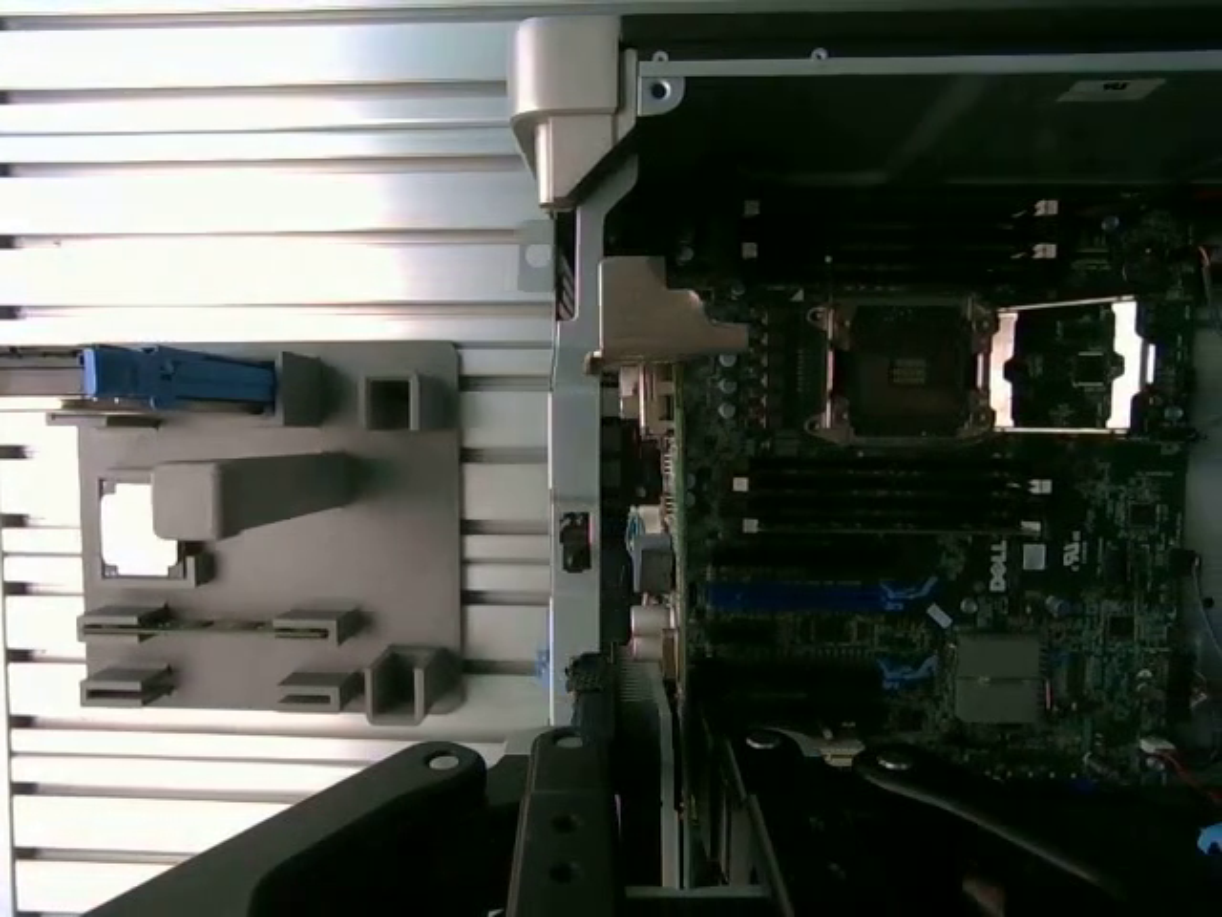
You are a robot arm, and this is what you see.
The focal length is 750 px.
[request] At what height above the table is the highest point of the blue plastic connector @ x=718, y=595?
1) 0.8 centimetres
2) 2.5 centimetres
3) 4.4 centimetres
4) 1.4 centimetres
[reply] 2
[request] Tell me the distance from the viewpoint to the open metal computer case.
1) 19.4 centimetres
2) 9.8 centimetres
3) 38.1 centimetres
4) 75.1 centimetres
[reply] 3
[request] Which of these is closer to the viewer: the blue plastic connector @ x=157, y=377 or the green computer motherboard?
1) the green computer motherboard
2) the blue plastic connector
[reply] 2
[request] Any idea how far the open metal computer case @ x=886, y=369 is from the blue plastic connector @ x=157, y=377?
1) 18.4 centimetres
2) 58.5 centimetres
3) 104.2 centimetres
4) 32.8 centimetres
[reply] 4
